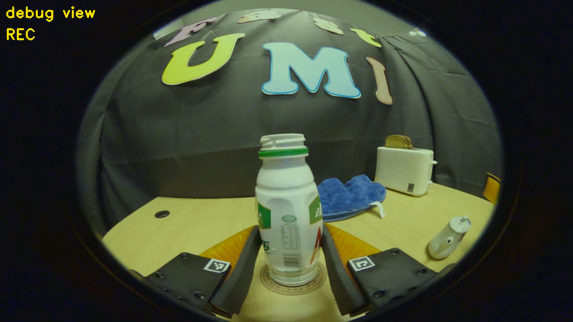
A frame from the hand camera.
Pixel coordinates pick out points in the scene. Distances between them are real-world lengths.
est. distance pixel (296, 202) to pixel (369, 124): 0.561 m.
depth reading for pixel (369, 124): 0.497 m.
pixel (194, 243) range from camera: 0.202 m.
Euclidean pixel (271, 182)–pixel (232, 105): 0.424 m.
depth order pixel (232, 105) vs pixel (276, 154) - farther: Pixel (232, 105).
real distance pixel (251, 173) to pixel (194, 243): 0.300 m.
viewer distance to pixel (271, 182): 0.095 m.
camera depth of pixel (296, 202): 0.092 m.
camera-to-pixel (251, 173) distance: 0.452 m.
